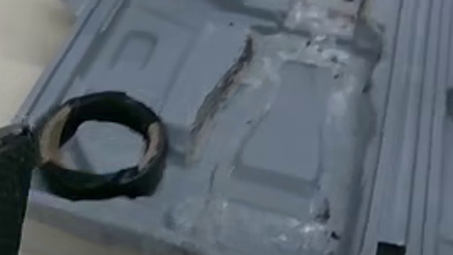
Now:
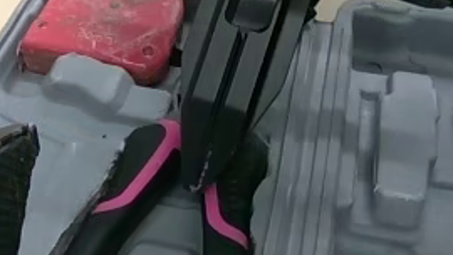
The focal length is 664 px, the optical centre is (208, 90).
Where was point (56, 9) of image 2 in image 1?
out of view
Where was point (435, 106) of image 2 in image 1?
out of view
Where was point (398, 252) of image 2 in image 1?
out of view
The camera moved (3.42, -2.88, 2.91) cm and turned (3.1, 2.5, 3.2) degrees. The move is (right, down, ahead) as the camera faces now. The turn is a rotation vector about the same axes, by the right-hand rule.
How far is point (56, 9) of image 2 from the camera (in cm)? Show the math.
Same point in image 1: out of view, so can't triangulate
Depth by eye ≈ 27.4 cm
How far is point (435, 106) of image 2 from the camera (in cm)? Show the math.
Same point in image 1: out of view, so can't triangulate
Depth by eye ≈ 24.0 cm
